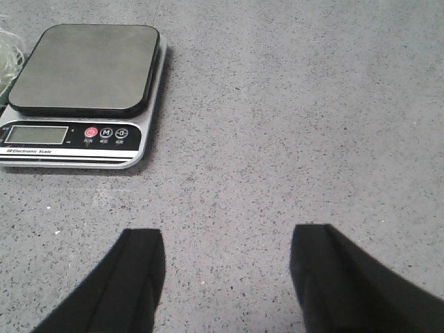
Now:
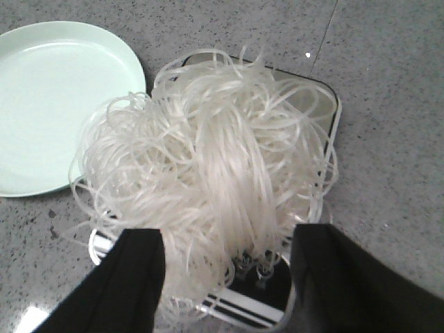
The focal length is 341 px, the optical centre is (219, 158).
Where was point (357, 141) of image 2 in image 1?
[187, 63]
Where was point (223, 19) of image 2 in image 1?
[80, 16]
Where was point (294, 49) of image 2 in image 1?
[136, 23]
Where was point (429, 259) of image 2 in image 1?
[243, 112]
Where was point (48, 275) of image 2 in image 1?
out of view
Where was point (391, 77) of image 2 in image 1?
[206, 25]
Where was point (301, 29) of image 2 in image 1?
[139, 11]
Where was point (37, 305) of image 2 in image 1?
out of view
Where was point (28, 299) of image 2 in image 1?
out of view
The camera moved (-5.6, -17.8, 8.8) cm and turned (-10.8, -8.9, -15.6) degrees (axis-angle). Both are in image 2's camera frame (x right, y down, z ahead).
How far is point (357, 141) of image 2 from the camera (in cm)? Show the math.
In image 1: (187, 63)
Lens distortion: small
Corrected for the turn = (187, 63) rotated by (10.8, 8.9, 15.6) degrees = (277, -9)
Shift in y = -9 - 141 = -150 px
Pixels from centre = -9 - 158 = -167 px
Depth = (focal length · move down - pixels from centre · move ahead) / shift = (341 · (-17.8) - (-167) · 8.8) / (-150) = (-6069.8 - (-1469.6)) / (-150) = -4600.2 / (-150) = 30.7 cm
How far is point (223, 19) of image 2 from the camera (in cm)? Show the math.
In image 1: (80, 16)
Lens distortion: small
Corrected for the turn = (80, 16) rotated by (10.8, 8.9, 15.6) degrees = (181, -87)
Shift in y = -87 - 19 = -106 px
Pixels from centre = -87 - 158 = -245 px
Depth = (focal length · move down - pixels from centre · move ahead) / shift = (341 · (-17.8) - (-245) · 8.8) / (-106) = (-6069.8 - (-2156)) / (-106) = -3913.8 / (-106) = 36.9 cm
